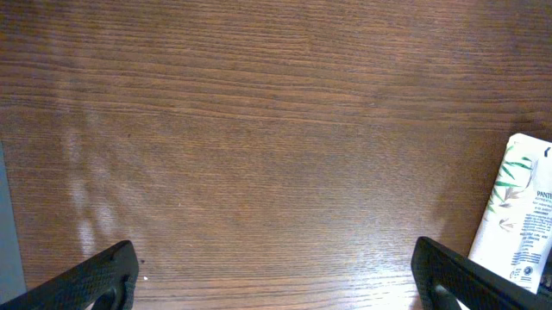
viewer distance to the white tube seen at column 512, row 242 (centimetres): 22.0
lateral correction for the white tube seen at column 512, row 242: right
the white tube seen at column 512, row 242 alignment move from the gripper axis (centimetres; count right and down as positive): 18.8, 8.7
